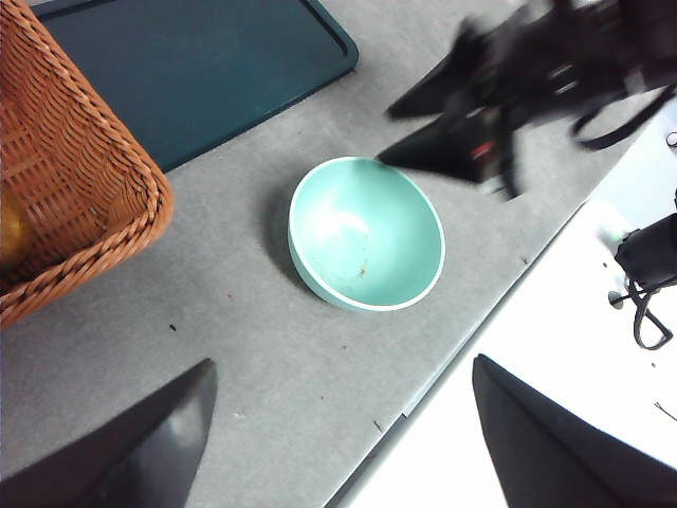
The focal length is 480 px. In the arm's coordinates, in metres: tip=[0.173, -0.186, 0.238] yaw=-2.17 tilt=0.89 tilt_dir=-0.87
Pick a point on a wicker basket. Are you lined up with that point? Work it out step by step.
Wicker basket: pixel (95, 196)
Where the gripper would land if lowered vertically: (240, 455)
Error right in the picture ≈ -0.114 m
Error up in the picture ≈ 0.152 m
Picture right, in the arm's axes = (cos(yaw), sin(yaw)) = (cos(-2.17), sin(-2.17)) = (-0.564, -0.826)
Picture up, in the arm's axes = (-sin(yaw), cos(yaw)) = (0.826, -0.564)
Move = error right × picture right + error up × picture up = -0.114 × (-0.564, -0.826) + 0.152 × (0.826, -0.564) = (0.190, 0.008) m
New position = tip + move = (0.173, -0.186) + (0.190, 0.008) = (0.363, -0.178) m
Length of the move = √(0.190² + 0.008²) = 0.190 m
Lined up (within 0.02 m)? 0.190 ≥ 0.02, so no
